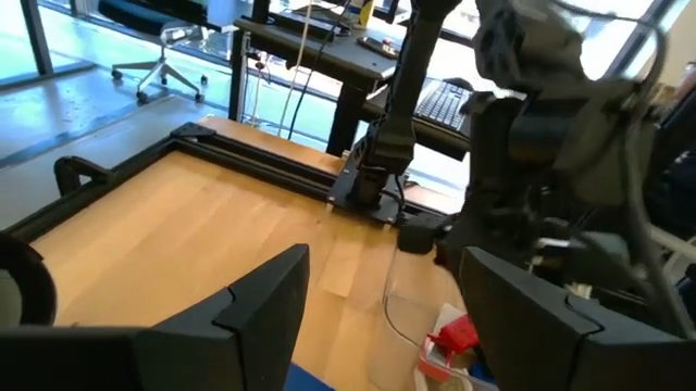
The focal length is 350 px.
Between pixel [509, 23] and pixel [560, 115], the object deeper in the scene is pixel [509, 23].
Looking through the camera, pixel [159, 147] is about 62.3 cm away.
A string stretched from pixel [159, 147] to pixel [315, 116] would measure 243.0 cm.
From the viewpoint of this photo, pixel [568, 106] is 22.8 cm away.
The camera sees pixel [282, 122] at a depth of 264.3 cm.
